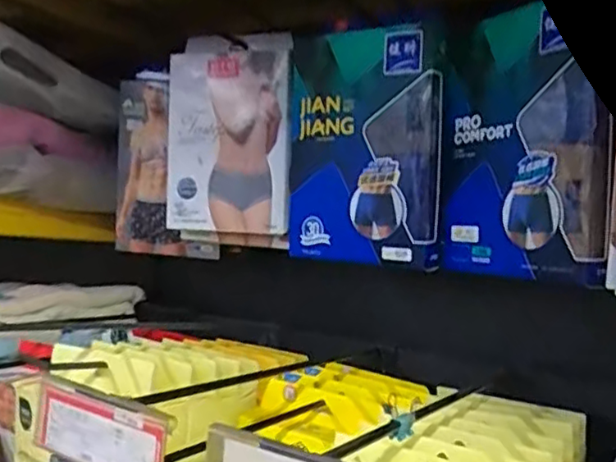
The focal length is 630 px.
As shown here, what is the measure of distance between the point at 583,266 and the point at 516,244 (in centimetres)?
4.8

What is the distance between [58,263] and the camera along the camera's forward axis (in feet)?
3.36

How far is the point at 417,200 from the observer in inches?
19.31

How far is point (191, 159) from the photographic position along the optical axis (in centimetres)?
59.7

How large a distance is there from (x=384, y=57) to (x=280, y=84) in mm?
115

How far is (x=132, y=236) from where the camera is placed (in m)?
0.71

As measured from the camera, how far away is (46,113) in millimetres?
663

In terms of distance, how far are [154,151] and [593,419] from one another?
0.50 metres

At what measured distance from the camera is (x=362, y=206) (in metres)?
0.51

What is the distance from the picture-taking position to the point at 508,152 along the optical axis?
439 mm

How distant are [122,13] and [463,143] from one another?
1.689 ft

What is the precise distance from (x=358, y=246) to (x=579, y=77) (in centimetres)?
20.7

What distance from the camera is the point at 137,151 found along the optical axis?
27.42 inches

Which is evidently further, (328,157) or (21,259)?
(21,259)

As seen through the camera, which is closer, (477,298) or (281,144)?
(281,144)

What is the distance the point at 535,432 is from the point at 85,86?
0.55 m

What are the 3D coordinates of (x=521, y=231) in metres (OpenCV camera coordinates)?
(0.145, 0.000, 0.429)

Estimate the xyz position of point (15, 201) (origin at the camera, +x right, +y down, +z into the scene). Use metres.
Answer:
(-0.310, -0.031, 0.666)

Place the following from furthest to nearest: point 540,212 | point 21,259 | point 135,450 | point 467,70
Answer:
point 21,259 > point 467,70 > point 540,212 > point 135,450

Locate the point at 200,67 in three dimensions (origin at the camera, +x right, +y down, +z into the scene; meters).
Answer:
(-0.099, -0.150, 0.580)

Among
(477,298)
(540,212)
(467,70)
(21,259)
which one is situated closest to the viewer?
(540,212)

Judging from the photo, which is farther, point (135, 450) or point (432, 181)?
point (432, 181)

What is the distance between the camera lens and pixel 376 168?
0.50 m
